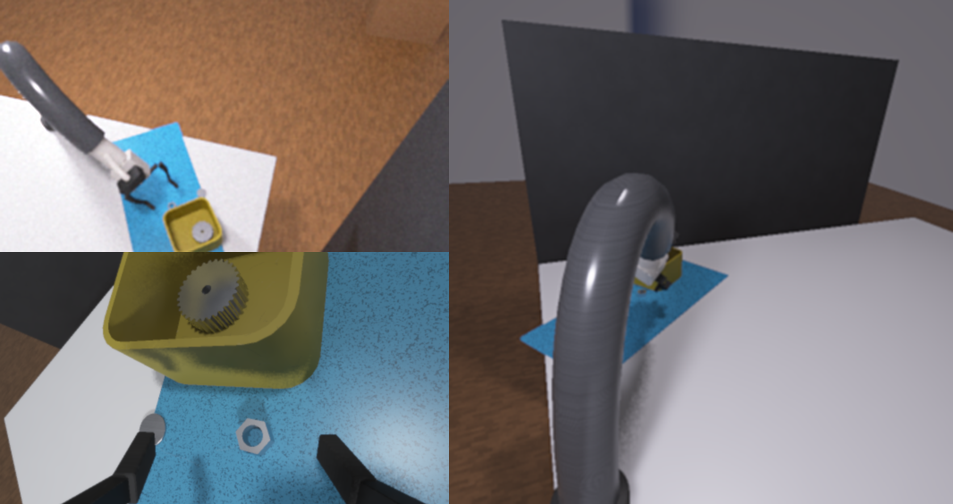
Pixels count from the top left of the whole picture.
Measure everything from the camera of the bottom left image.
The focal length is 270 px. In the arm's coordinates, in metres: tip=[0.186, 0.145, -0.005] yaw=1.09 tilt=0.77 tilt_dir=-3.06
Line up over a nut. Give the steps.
Nut: pixel (245, 432)
Spot straight below the gripper: (267, 453)
Offset right in the image ≈ -0.011 m
Offset up in the image ≈ 0.012 m
Image right, in the arm's axes = (cos(yaw), sin(yaw)) = (cos(1.09), sin(1.09)) = (0.462, 0.887)
Image up, in the arm's axes = (-sin(yaw), cos(yaw)) = (-0.887, 0.462)
Move = offset right · image right + offset up · image up = -0.011 · (0.462, 0.887) + 0.012 · (-0.887, 0.462) = (-0.016, -0.004) m
Target = tip + move = (0.186, 0.145) + (-0.016, -0.004) = (0.170, 0.141) m
Distance to move = √((-0.016)² + (-0.004)²) = 0.016 m
Already lined up (within 0.02 m)? 0.016 < 0.02, so yes
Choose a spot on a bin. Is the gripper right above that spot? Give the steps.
Bin: pixel (262, 255)
Spot straight below the gripper: (267, 453)
Offset right in the image ≈ 0.006 m
Offset up in the image ≈ 0.147 m
Image right, in the arm's axes = (cos(yaw), sin(yaw)) = (cos(1.09), sin(1.09)) = (0.462, 0.887)
Image up, in the arm's axes = (-sin(yaw), cos(yaw)) = (-0.887, 0.462)
Move = offset right · image right + offset up · image up = 0.006 · (0.462, 0.887) + 0.147 · (-0.887, 0.462) = (-0.128, 0.073) m
Target = tip + move = (0.186, 0.145) + (-0.128, 0.073) = (0.058, 0.218) m
Distance to move = √((-0.128)² + 0.073²) = 0.147 m
Lined up (within 0.02 m)? 0.147 ≥ 0.02, so no
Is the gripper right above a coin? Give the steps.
Coin: pixel (154, 425)
Spot straight below the gripper: (267, 453)
Offset right in the image ≈ -0.088 m
Offset up in the image ≈ 0.023 m
Image right, in the arm's axes = (cos(yaw), sin(yaw)) = (cos(1.09), sin(1.09)) = (0.462, 0.887)
Image up, in the arm's axes = (-sin(yaw), cos(yaw)) = (-0.887, 0.462)
Move = offset right · image right + offset up · image up = -0.088 · (0.462, 0.887) + 0.023 · (-0.887, 0.462) = (-0.061, -0.067) m
Target = tip + move = (0.186, 0.145) + (-0.061, -0.067) = (0.125, 0.078) m
Distance to move = √((-0.061)² + (-0.067)²) = 0.091 m
Lined up (within 0.02 m)? 0.091 ≥ 0.02, so no
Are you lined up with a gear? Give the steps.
Gear: pixel (217, 301)
Spot straight below the gripper: (267, 453)
Offset right in the image ≈ -0.023 m
Offset up in the image ≈ 0.102 m
Image right, in the arm's axes = (cos(yaw), sin(yaw)) = (cos(1.09), sin(1.09)) = (0.462, 0.887)
Image up, in the arm's axes = (-sin(yaw), cos(yaw)) = (-0.887, 0.462)
Move = offset right · image right + offset up · image up = -0.023 · (0.462, 0.887) + 0.102 · (-0.887, 0.462) = (-0.101, 0.027) m
Target = tip + move = (0.186, 0.145) + (-0.101, 0.027) = (0.085, 0.172) m
Distance to move = √((-0.101)² + 0.027²) = 0.105 m
Lined up (within 0.02 m)? 0.105 ≥ 0.02, so no
